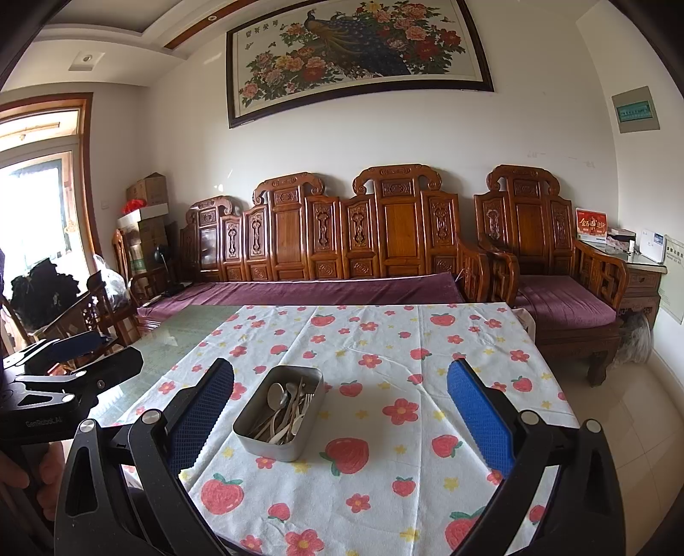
* **the surface at <235, 446> depth estimate (cm):** 40.6
* **the cloth near <406, 342> depth estimate (cm):** 68.0
* **the utensils near <287, 406> depth estimate (cm):** 48.1
* **the armchair near <552, 261> depth estimate (cm):** 120.6
* **the surface at <390, 302> depth estimate (cm):** 117.6
* **the surface at <357, 426> depth estimate (cm):** 44.3
* **the surface at <510, 232>/the surface at <154, 360> farther from lens:** surface at <510, 232>
